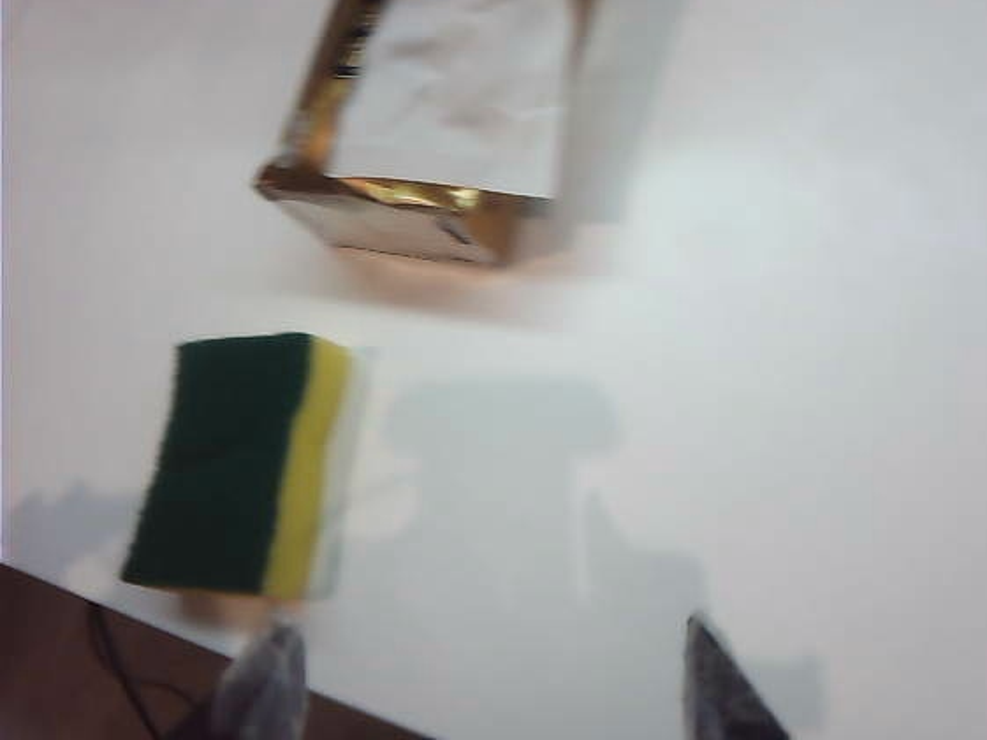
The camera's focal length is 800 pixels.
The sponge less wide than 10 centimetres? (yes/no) yes
